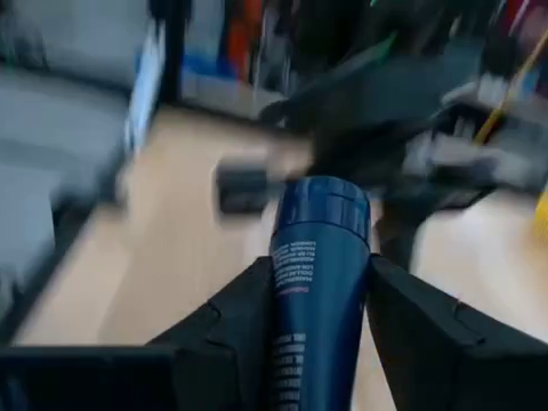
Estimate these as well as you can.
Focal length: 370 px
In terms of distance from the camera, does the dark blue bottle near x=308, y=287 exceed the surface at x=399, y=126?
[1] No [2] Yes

1

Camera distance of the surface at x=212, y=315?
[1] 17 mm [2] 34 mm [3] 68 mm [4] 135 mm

3

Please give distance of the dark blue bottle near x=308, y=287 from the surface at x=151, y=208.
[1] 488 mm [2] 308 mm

2

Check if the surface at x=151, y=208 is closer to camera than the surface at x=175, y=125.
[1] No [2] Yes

2

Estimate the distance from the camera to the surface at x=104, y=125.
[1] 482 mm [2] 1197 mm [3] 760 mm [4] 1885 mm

1

